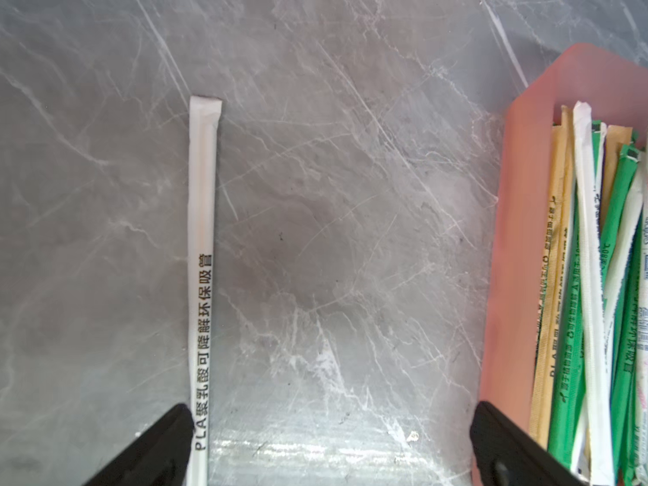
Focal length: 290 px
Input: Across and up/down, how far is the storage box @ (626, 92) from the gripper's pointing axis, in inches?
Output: Move the gripper 7.3 inches right and 3.6 inches up.
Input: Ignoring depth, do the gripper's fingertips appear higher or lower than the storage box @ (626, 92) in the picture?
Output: The gripper's fingertips are lower in the picture.
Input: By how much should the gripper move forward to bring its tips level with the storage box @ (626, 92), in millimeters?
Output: About 146 millimeters along the axis.
